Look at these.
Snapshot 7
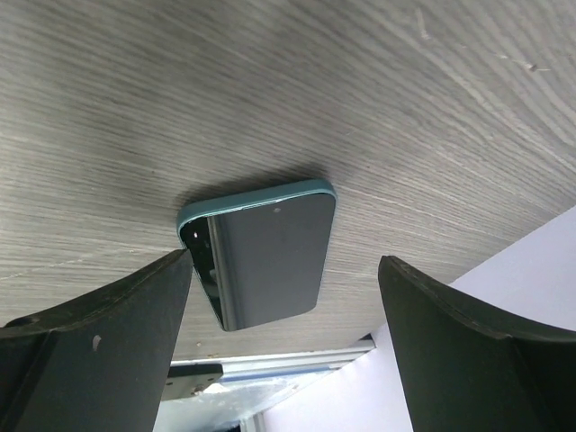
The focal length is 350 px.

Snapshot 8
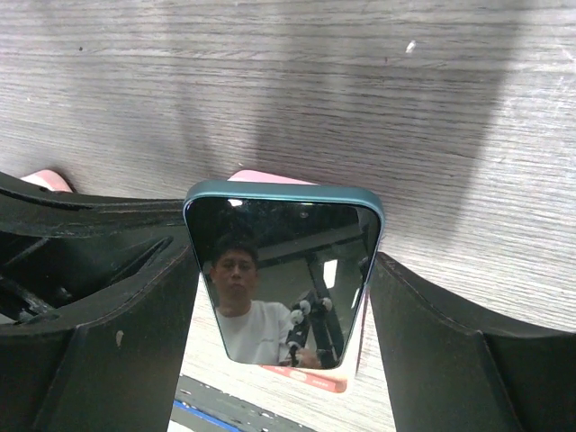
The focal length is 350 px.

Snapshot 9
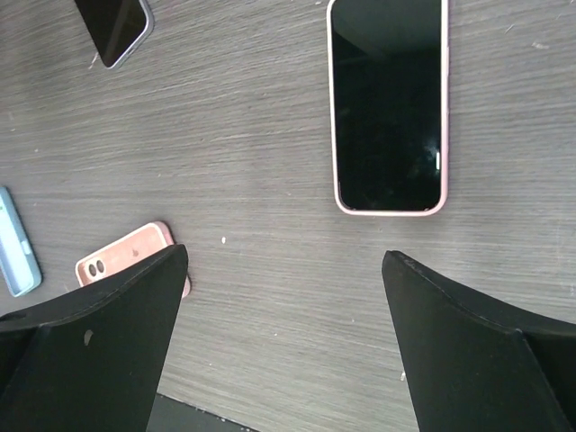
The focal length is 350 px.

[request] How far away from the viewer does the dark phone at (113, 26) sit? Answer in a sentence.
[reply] The scene depth at the dark phone at (113, 26) is 33.9 cm.
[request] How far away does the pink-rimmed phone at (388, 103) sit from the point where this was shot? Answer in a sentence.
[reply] The pink-rimmed phone at (388, 103) is at a depth of 22.8 cm.
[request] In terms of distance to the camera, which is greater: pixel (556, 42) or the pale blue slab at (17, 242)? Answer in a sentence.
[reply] Out of pixel (556, 42) and the pale blue slab at (17, 242), the one further from the camera is the pale blue slab at (17, 242).
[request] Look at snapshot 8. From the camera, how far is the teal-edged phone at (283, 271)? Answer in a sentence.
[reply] The teal-edged phone at (283, 271) sits 14.4 cm from the camera.
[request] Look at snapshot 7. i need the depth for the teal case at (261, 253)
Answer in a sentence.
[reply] Seen from the camera, the teal case at (261, 253) lies at a depth of 17.7 cm.
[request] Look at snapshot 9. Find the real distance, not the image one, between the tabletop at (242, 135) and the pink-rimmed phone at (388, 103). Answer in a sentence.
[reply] The distance separating the tabletop at (242, 135) and the pink-rimmed phone at (388, 103) is roughly 12.5 cm.
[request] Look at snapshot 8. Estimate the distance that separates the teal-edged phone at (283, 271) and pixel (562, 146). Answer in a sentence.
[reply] As the crow flies, the teal-edged phone at (283, 271) to pixel (562, 146) is 10.8 cm.
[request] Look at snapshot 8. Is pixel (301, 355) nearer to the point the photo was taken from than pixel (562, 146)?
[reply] no
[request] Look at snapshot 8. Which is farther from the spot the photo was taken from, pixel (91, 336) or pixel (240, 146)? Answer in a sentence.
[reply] Between pixel (91, 336) and pixel (240, 146), the greater distance from the camera belongs to pixel (240, 146).
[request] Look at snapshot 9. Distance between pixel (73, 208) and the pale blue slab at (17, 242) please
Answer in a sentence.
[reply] The pale blue slab at (17, 242) lies at a distance from pixel (73, 208) of about 13.9 cm.
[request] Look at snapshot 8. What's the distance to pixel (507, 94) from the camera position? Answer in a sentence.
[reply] The distance from the camera to pixel (507, 94) is 11.6 cm.
